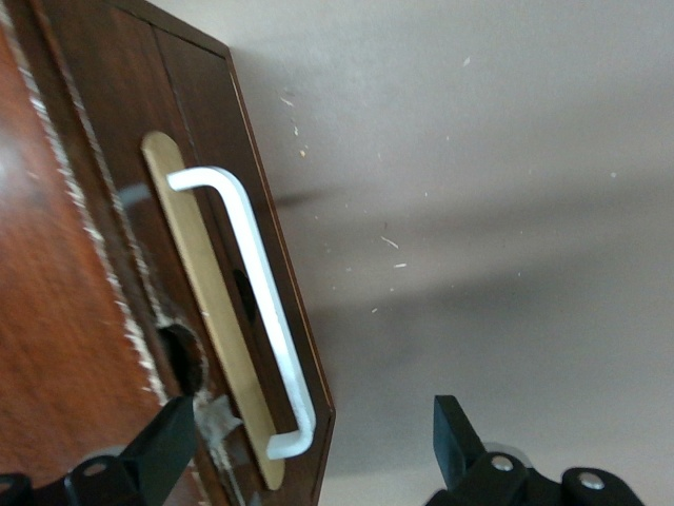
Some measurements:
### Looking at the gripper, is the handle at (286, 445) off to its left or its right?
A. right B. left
B

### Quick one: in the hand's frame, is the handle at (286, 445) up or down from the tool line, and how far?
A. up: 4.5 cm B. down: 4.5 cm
B

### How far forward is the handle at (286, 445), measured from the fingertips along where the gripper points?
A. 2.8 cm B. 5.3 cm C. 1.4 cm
B

